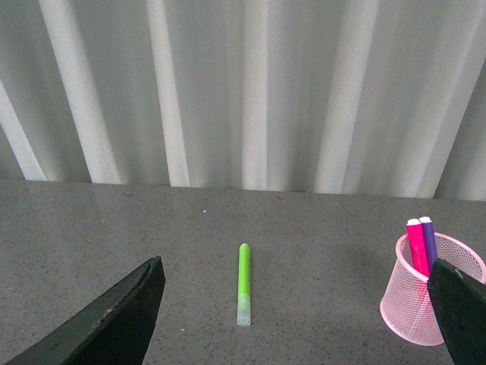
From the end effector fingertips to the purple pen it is 0.291 m.
